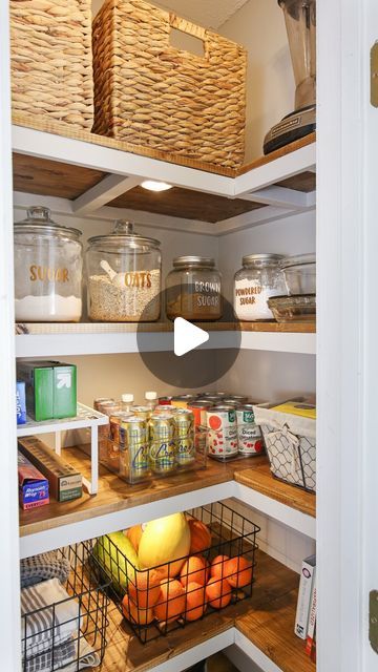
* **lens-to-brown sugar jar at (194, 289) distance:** 1.246 m
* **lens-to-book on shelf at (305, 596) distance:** 1.093 m
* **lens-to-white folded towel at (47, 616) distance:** 1.026 m
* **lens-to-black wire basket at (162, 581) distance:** 1.197 m
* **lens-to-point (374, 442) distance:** 0.816 m
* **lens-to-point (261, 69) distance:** 1.450 m
